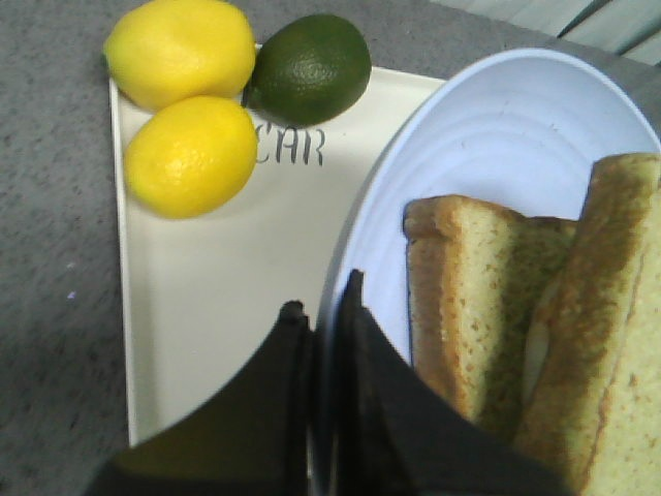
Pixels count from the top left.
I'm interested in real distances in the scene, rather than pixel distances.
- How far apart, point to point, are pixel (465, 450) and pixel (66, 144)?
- ~0.276 m.
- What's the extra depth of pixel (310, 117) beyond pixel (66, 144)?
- ~0.057 m.
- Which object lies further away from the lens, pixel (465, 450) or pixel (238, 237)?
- Pixel (238, 237).
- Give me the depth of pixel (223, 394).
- ~0.079 m.
